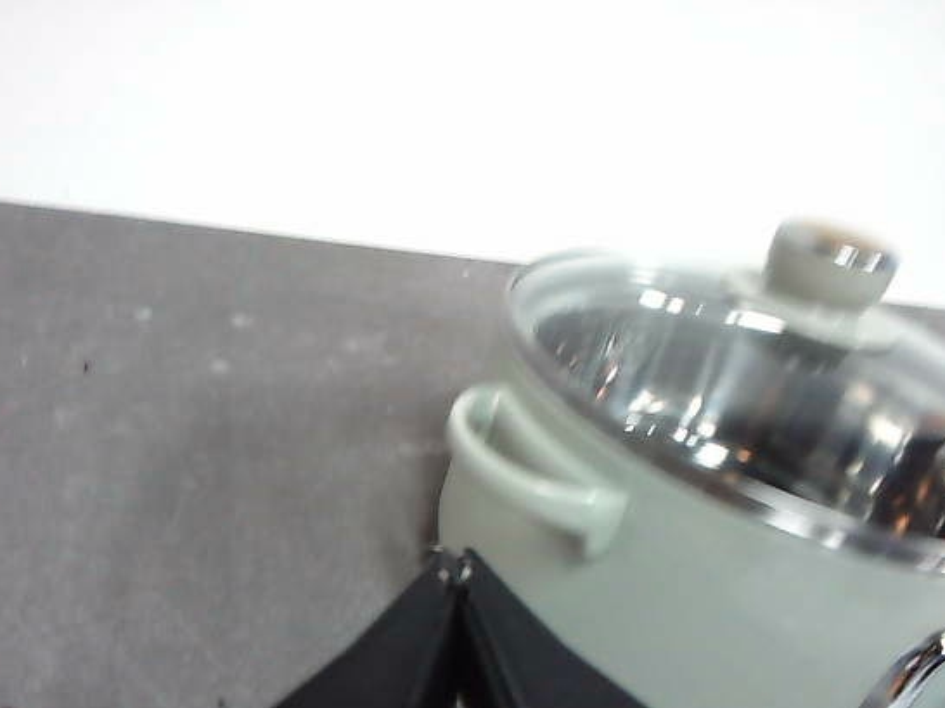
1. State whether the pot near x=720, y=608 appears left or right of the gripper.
right
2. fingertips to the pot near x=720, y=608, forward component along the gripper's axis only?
around 90 millimetres
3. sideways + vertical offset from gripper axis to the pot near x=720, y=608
right: 81 millimetres, then down: 68 millimetres
